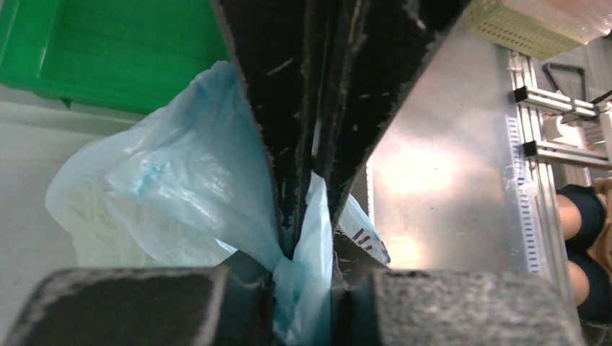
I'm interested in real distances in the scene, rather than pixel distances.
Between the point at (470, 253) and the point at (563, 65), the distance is 238.4 cm.
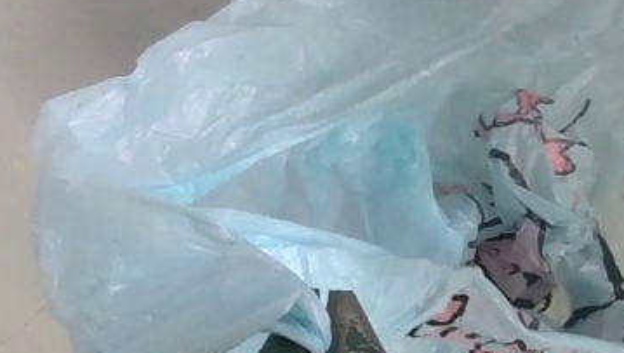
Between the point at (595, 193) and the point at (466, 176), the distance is 6.2 cm.
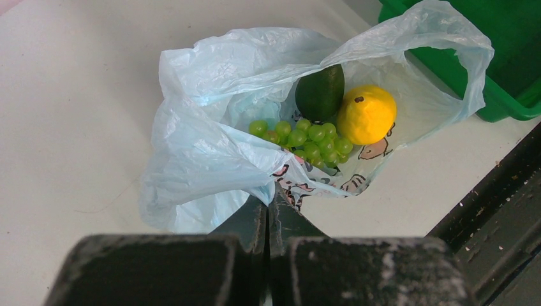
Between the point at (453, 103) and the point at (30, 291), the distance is 61.1 cm.
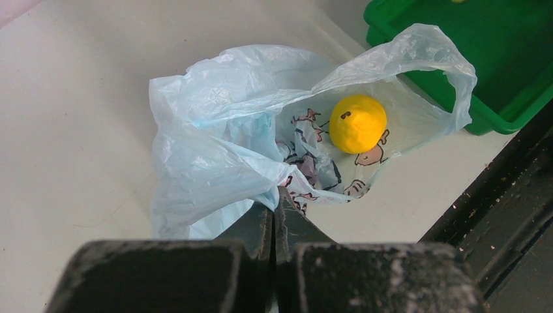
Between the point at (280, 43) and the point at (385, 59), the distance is 24.2 cm.
